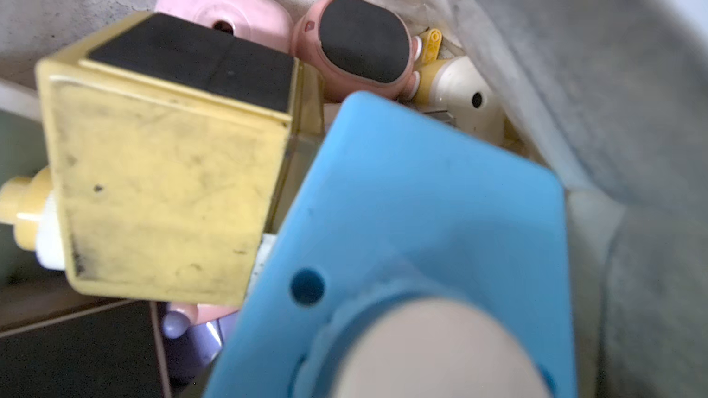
Determine the lateral and vertical displacement of the end effector required to align it with the yellow sharpener seen at (161, 176) in the gripper frame. Answer in inches. A rough figure will do. Tell me briefly. 2 inches left and 2 inches up.
